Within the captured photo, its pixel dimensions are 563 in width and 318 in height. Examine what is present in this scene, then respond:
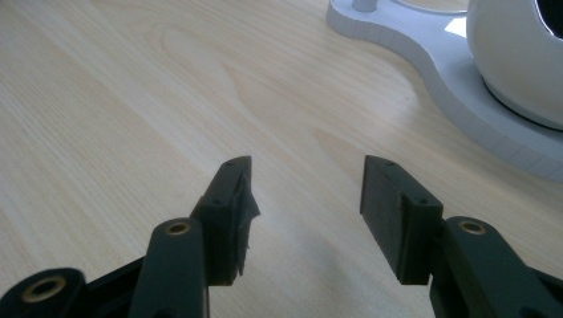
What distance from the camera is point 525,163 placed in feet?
0.522

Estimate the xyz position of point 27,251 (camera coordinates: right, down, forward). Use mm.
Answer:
(-114, 42, 129)

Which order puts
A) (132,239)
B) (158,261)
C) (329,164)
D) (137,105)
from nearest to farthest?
(158,261)
(132,239)
(329,164)
(137,105)

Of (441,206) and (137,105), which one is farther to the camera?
(137,105)

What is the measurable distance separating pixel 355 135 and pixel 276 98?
0.056 m

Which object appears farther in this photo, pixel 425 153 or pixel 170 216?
pixel 425 153

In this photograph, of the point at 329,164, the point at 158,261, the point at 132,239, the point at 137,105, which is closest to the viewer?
the point at 158,261

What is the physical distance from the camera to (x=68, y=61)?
0.682ft

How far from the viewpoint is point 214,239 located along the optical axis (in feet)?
0.230

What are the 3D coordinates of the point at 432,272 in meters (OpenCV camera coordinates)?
(0.038, 0.029, 0.072)

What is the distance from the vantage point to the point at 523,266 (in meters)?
0.056

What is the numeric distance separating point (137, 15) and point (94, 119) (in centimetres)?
12.2

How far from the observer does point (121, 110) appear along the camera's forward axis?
0.594ft

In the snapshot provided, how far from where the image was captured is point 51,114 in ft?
0.584

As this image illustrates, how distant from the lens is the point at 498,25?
0.463 ft

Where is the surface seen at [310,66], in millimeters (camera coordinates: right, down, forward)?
(21, -67, 210)

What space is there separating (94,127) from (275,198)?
0.118 m

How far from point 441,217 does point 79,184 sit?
0.166 m

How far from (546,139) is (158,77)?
0.784 feet

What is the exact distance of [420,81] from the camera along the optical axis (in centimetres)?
20.4

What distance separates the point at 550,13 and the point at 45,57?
0.298 metres

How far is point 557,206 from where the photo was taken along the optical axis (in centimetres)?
14.8

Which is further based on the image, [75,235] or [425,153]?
[425,153]
